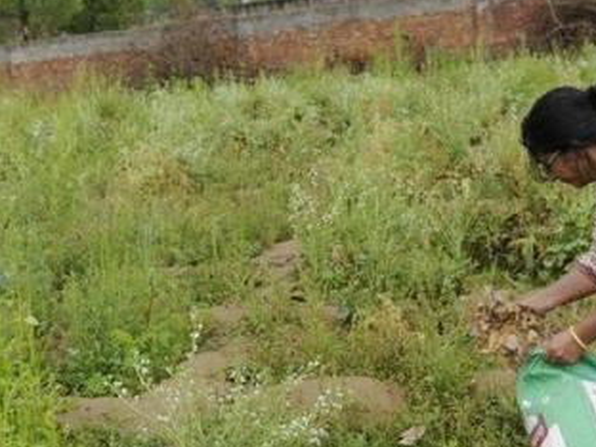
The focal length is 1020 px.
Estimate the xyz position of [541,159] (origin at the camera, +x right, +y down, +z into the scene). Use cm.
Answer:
(70, -18, 303)

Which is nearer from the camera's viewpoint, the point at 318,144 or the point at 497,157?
the point at 497,157

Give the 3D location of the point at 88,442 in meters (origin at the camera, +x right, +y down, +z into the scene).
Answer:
(-0.83, 0.87, 3.94)

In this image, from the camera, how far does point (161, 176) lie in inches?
279

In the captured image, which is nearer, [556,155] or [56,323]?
[556,155]

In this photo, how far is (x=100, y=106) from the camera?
30.5 ft

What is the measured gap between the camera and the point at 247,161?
7526 millimetres

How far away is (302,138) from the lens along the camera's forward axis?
782cm

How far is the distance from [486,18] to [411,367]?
11363mm

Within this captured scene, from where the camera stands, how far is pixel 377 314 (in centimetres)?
463

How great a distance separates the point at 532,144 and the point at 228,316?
2.49 m

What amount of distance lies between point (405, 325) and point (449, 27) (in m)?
11.1

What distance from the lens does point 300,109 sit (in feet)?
28.2

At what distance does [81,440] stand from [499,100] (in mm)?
4699

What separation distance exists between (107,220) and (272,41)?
30.2 feet

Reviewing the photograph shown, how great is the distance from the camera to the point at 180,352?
15.5ft

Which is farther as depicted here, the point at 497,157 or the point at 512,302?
the point at 497,157

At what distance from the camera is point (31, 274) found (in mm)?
5380

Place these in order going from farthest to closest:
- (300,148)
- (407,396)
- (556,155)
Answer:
(300,148)
(407,396)
(556,155)

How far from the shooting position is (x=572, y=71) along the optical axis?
27.8ft

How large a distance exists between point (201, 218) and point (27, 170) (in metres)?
1.72

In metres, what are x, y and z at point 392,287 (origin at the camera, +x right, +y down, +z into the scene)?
(0.46, 0.32, 5.06)

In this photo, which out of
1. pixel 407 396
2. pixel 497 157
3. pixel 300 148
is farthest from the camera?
pixel 300 148
